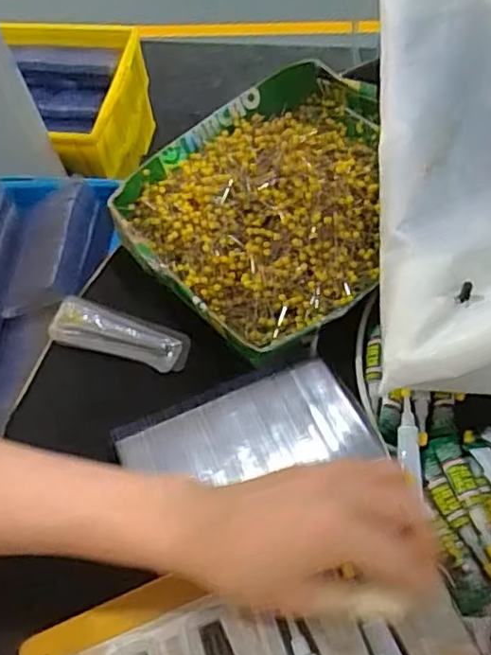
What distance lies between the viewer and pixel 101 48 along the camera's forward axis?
159.0cm

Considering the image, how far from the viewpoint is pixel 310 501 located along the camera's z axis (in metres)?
0.30

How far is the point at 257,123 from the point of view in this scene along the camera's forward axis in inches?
22.40

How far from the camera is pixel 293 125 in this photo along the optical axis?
558 millimetres

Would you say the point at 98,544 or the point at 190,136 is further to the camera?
the point at 190,136

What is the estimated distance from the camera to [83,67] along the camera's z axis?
1570 millimetres

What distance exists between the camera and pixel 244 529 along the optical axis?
0.997 ft

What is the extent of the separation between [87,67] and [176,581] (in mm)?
1465

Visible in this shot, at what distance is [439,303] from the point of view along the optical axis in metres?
0.40

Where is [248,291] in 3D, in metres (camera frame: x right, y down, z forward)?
(0.002, -0.027, 0.482)

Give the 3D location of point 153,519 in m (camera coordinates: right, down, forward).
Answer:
(-0.045, 0.093, 0.313)

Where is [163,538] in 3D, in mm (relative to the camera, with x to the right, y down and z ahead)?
(-39, 101, 309)

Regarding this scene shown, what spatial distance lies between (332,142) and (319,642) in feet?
1.30

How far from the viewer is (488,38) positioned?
51.5 cm

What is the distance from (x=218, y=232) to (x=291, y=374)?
0.13 m

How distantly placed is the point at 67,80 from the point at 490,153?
1357 millimetres

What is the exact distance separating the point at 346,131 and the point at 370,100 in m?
0.03

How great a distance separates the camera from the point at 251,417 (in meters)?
0.44

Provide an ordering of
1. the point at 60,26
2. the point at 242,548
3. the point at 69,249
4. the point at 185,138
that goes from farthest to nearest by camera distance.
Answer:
1. the point at 60,26
2. the point at 69,249
3. the point at 185,138
4. the point at 242,548

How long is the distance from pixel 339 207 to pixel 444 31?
0.18 m

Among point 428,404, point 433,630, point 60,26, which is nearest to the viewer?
point 433,630

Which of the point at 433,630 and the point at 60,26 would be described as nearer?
the point at 433,630
